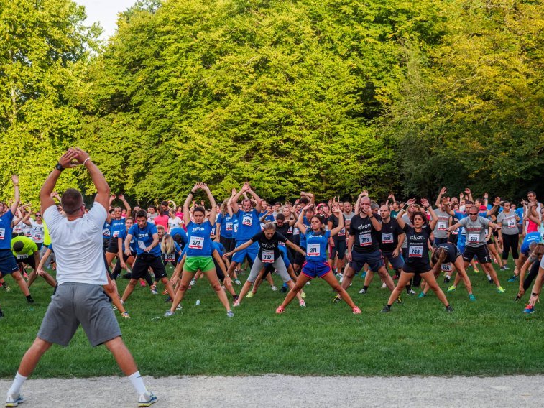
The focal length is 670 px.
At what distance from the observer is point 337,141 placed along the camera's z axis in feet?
114

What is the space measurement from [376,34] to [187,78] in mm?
10360

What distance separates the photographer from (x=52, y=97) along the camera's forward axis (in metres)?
35.9

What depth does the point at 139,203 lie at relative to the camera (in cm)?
3928

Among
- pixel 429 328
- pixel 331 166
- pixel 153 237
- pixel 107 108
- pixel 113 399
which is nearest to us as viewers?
pixel 113 399

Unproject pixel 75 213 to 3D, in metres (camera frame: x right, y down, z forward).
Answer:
(-1.97, 0.10, 6.71)

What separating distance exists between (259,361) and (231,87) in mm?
28189

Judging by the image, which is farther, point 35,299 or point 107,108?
point 107,108

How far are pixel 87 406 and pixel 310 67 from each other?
29.8 meters

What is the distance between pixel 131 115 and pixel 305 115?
10.7 metres

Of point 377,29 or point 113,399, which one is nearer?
point 113,399

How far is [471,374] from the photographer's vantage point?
25.6 feet

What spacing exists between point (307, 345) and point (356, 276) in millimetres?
8956

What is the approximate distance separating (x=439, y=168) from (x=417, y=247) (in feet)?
71.9

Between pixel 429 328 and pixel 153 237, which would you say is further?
pixel 153 237

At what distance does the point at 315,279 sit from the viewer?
716 inches

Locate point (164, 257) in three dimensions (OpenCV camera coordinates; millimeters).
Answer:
(-2816, 1399, 17514)

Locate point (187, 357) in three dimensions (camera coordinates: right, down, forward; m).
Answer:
(-1.10, 1.99, 8.71)

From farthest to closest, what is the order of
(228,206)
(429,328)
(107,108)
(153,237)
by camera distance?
(107,108), (228,206), (153,237), (429,328)

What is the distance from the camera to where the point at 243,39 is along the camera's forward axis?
121 ft

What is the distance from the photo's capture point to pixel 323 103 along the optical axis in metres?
34.3

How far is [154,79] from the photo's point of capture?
1487 inches

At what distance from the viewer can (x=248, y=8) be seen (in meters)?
39.8
